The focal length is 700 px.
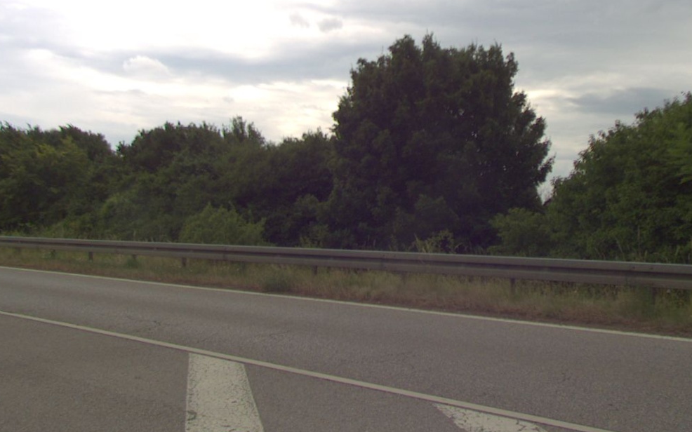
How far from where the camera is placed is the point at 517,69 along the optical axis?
80.8 ft

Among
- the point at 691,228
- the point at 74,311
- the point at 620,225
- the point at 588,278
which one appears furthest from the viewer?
the point at 620,225

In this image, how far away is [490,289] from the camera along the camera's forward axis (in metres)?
10.4

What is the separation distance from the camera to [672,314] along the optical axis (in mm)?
8303

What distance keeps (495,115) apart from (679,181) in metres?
11.3

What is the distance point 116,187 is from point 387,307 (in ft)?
91.5

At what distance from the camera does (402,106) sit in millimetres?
23070

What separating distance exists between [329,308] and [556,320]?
3.28 m

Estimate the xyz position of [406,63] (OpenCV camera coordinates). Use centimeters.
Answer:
(207, -506, 2376)

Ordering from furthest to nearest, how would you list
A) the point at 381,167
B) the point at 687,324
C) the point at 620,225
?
the point at 381,167 > the point at 620,225 > the point at 687,324

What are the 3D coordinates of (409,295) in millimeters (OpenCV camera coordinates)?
(968, 1176, 10686)

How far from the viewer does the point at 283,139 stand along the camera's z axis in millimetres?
34947

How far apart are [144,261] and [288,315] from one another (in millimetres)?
7608

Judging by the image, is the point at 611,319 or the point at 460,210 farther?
the point at 460,210

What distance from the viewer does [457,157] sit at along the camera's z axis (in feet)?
73.2

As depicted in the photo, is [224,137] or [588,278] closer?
[588,278]

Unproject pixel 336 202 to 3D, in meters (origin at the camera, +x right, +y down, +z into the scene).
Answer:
(-0.34, -0.48, 24.89)

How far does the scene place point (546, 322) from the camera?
8918mm

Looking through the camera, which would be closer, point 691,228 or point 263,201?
point 691,228

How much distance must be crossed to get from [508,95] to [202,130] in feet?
64.2

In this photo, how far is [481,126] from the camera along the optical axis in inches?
940

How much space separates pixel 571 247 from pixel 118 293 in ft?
30.5

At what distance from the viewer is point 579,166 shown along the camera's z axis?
14.3 metres
